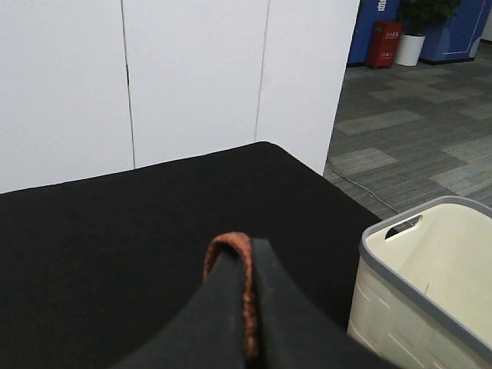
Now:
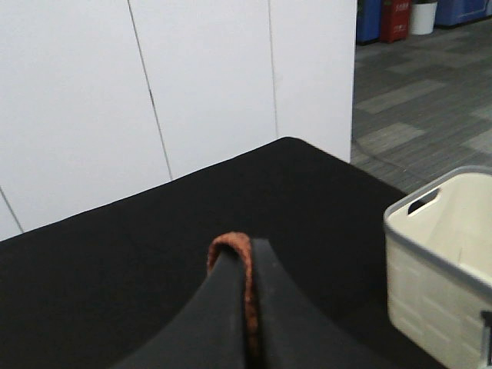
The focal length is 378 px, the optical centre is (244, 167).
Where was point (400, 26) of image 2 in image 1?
[387, 54]
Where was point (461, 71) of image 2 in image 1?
[438, 107]
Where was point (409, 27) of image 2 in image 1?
[395, 56]
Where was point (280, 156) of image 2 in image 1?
[254, 160]
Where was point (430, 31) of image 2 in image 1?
[415, 63]
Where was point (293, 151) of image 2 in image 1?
[269, 156]
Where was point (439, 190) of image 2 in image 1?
[420, 217]
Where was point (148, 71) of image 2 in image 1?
[127, 45]
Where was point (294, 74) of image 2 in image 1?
[282, 78]
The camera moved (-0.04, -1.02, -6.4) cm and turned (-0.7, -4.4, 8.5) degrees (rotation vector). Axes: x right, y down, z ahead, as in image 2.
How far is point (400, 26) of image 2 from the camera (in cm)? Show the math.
Match in image 1: (387, 54)
Lens distortion: small
Without the rotation = (387, 54) rotated by (0.7, 4.4, -8.5) degrees = (402, 23)
Shift in y = 23 - 26 = -3 px, too small to triangulate
Depth ≈ 485.6 cm
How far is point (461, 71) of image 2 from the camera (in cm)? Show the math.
Match in image 1: (438, 107)
Lens distortion: small
Without the rotation = (438, 107) rotated by (0.7, 4.4, -8.5) degrees = (465, 68)
Shift in x = 465 - 461 = 4 px, too small to triangulate
Depth ≈ 367.1 cm
